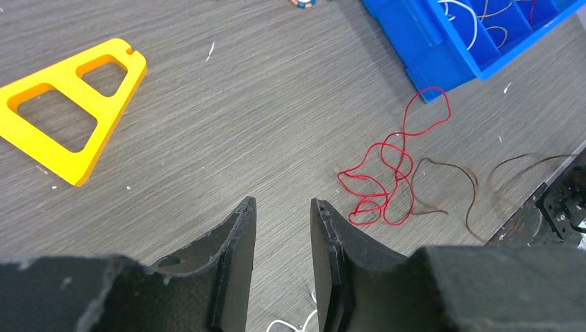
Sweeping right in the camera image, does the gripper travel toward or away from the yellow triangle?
away from

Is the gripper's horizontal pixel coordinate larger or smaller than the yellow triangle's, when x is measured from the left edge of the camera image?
larger

